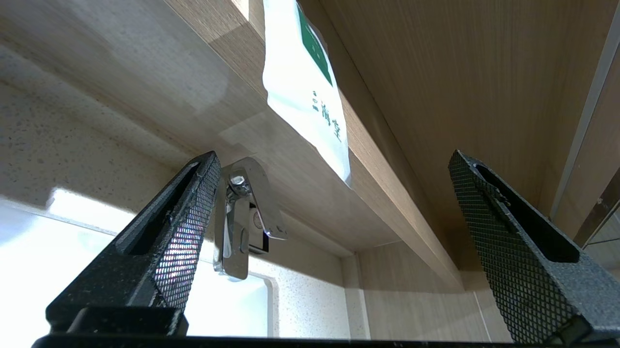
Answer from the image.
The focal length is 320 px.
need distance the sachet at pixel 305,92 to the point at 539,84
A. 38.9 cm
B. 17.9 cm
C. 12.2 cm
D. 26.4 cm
A.
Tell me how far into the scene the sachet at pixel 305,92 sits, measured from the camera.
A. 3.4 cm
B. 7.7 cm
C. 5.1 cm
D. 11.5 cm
D.
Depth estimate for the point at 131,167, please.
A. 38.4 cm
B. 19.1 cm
A.
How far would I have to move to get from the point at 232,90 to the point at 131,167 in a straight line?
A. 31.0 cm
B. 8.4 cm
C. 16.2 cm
C.
